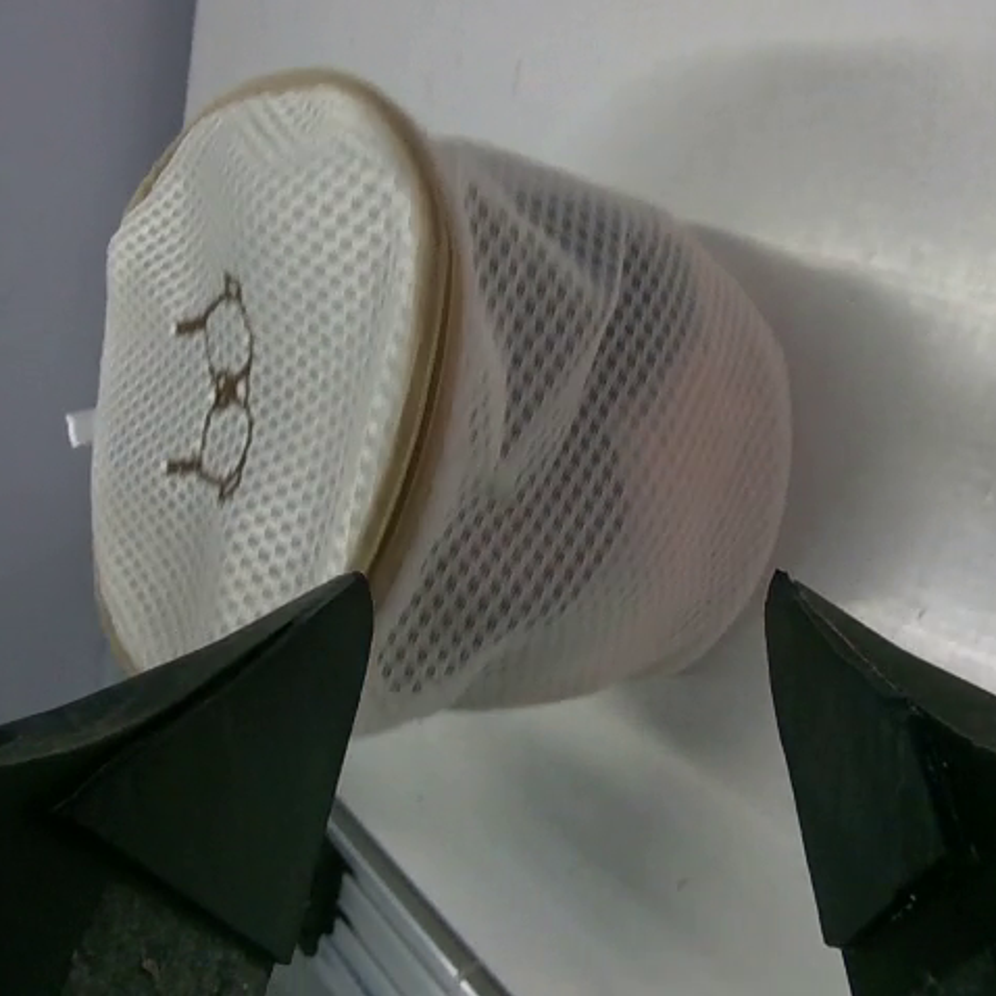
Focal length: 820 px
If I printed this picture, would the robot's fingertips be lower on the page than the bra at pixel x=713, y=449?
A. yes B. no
A. yes
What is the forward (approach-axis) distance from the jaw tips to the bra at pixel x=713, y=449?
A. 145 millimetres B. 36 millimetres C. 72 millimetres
C. 72 millimetres
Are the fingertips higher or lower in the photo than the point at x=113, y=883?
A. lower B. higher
B. higher
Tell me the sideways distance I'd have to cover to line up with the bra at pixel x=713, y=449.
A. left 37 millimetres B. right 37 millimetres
B. right 37 millimetres
